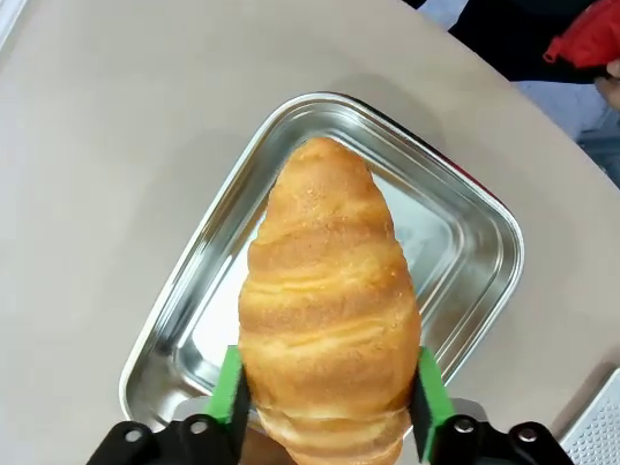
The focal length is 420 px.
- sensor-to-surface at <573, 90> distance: 1.033 m
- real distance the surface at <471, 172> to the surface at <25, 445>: 0.375 m
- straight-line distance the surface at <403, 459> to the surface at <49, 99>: 0.317 m
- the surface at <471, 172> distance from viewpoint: 0.213 m
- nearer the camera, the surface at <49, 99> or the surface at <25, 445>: The surface at <49, 99>
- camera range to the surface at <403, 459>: 0.238 m
